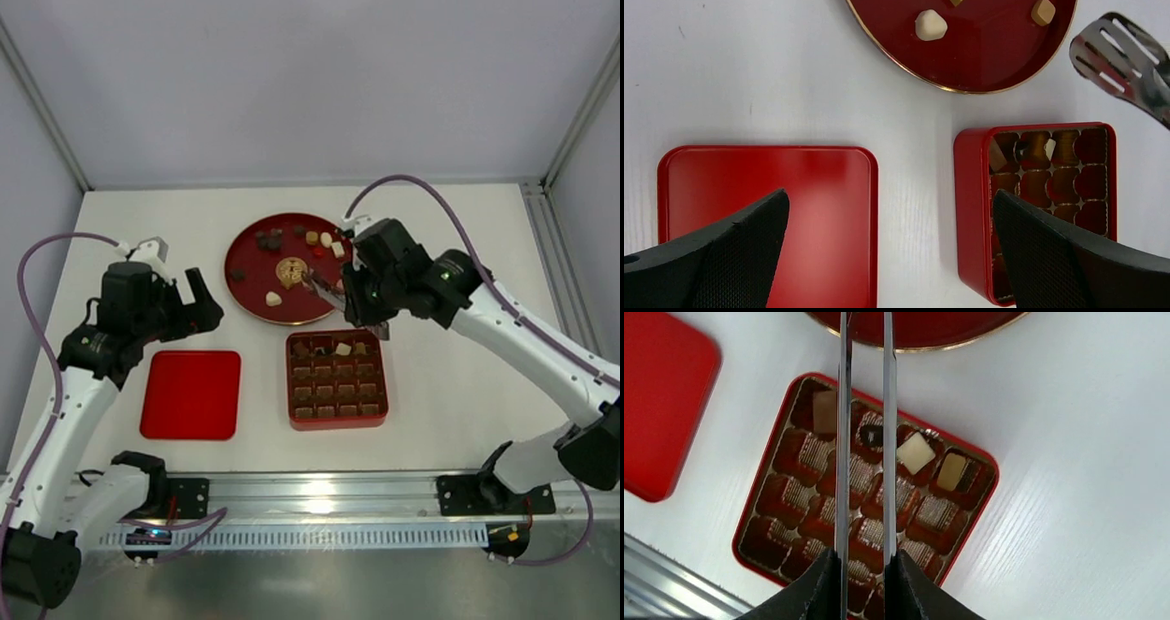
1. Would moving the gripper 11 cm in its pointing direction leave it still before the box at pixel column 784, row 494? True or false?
True.
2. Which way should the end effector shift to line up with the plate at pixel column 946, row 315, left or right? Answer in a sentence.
Horizontally, the plate at pixel column 946, row 315 is offset from the gripper to the right.
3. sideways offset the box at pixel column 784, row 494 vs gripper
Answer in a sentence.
Measured left/right from the fingertips, the box at pixel column 784, row 494 sits 8.1 cm left.
